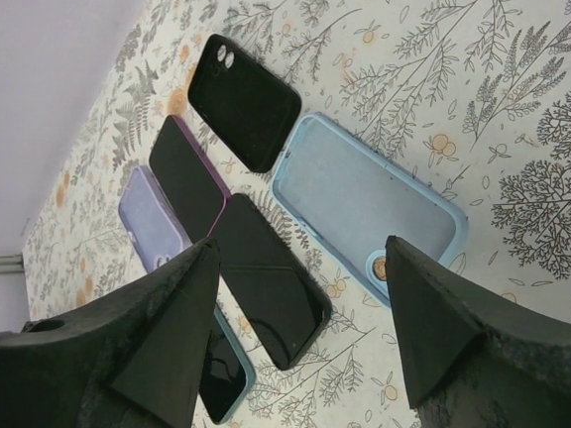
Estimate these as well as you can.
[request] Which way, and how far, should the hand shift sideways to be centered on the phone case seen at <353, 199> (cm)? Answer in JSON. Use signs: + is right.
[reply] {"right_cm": 3.5}
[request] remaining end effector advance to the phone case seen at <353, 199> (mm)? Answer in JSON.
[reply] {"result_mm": 106}
